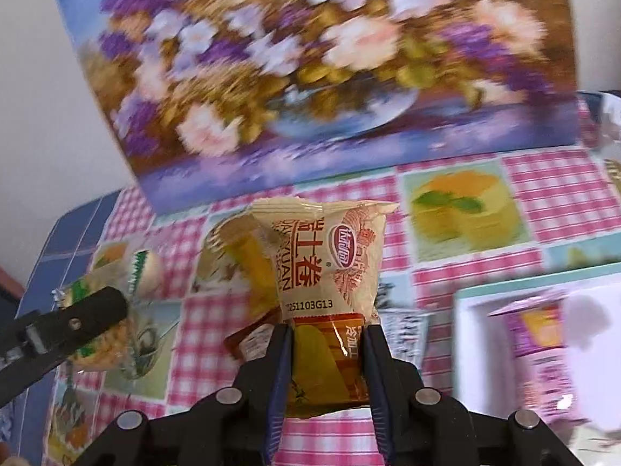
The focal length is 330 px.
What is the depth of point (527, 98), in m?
0.28
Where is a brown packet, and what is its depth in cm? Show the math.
Position in the image: (325, 251)
Endpoints: (314, 415), (323, 203)
Span in pixels = sqrt((323 - 314)**2 + (415 - 203)**2) = 212 px
True span ~ 8.3 cm
Distance from the camera = focal length * true span / span in pixels = 330 * 8.3 / 212 = 12.9 cm
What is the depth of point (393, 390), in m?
0.08
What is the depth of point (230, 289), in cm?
34.0
